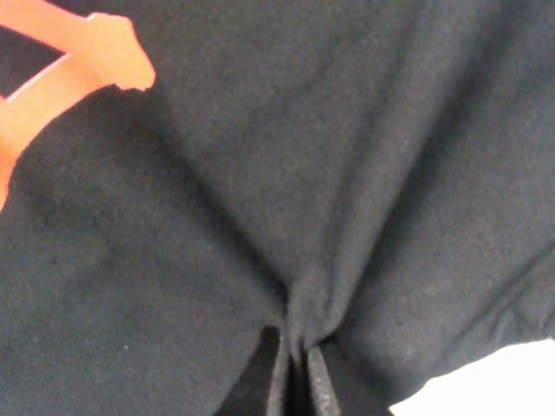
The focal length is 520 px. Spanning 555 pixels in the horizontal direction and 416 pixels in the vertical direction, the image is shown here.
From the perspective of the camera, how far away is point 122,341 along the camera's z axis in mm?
118

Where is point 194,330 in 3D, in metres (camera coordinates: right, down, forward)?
(-0.018, 0.027, 0.118)

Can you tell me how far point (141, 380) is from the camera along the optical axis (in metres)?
0.12

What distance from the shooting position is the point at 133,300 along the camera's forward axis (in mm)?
114

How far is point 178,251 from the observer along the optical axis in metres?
0.11

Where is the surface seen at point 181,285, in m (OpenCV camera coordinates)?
(-0.020, 0.016, 0.113)

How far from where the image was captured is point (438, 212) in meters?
0.11

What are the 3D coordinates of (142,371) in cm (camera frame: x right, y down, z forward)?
(-3.1, 3.7, 12.1)

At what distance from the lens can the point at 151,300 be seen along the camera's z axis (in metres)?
0.12

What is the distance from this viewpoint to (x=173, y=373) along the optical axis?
12.2 cm

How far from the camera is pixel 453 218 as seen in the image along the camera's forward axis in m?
0.11

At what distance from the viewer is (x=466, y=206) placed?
0.11 meters
